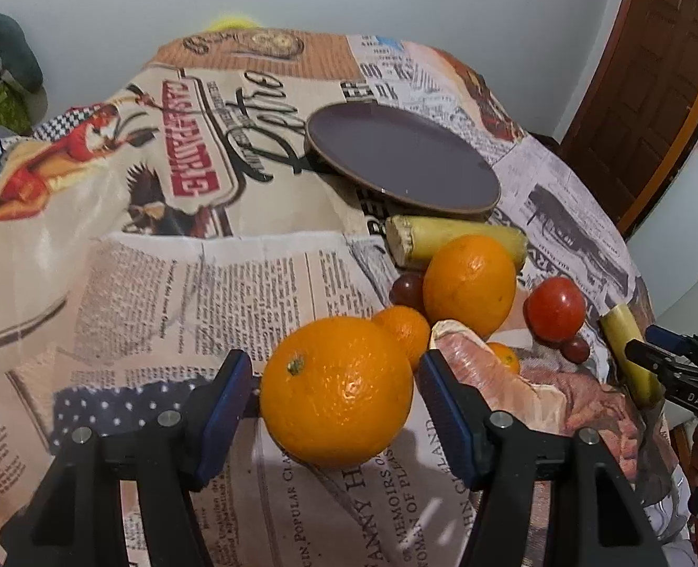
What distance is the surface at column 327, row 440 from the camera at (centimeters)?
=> About 10.6 centimeters
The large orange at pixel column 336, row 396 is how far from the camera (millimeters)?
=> About 108 millimeters
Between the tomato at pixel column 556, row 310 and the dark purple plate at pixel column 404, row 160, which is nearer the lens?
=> The tomato
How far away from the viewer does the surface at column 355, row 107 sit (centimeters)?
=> About 31.9 centimeters
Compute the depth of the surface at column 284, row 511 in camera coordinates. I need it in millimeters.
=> About 111 millimeters
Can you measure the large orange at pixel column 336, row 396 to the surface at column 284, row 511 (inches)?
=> About 2.5 inches
